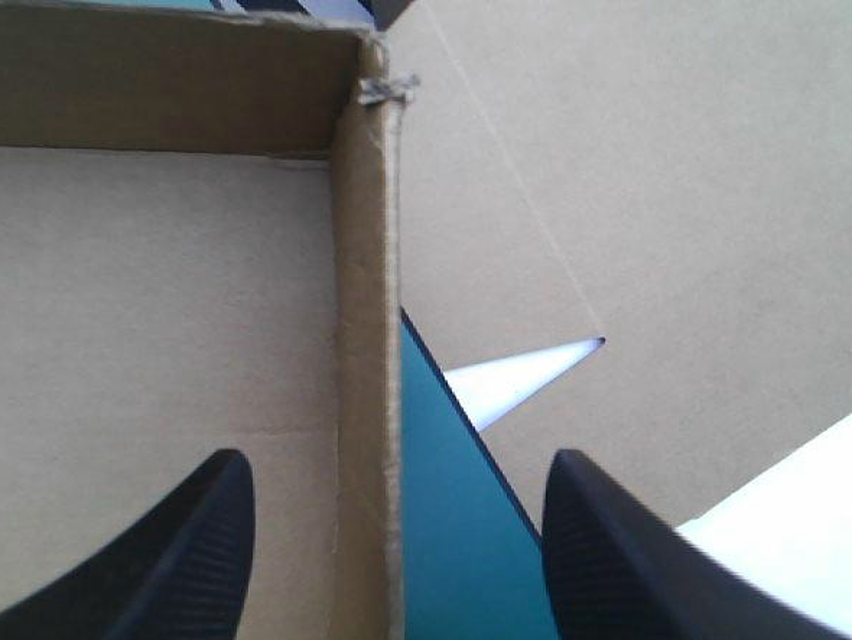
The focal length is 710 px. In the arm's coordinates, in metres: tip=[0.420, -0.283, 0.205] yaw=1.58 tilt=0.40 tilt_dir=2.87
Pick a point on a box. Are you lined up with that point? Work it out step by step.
Box: at (163, 187)
Where the gripper would land: (347, 412)
Gap right in the image: about -0.063 m
Gap up in the image: about 0.075 m
Image right, in the arm's axes = (cos(yaw), sin(yaw)) = (cos(1.58), sin(1.58)) = (-0.009, 1.000)
Image up, in the arm's axes = (-sin(yaw), cos(yaw)) = (-1.000, -0.009)
Move = gap right * image right + gap up * image up = -0.063 * (-0.009, 1.000) + 0.075 * (-1.000, -0.009) = (-0.074, -0.064) m
New position = tip + move = (0.420, -0.283) + (-0.074, -0.064) = (0.346, -0.347) m
Distance to move = sqrt((-0.074)^2 + (-0.064)^2) = 0.098 m
Lined up (within 0.02 m)? 0.098 >= 0.02, so no
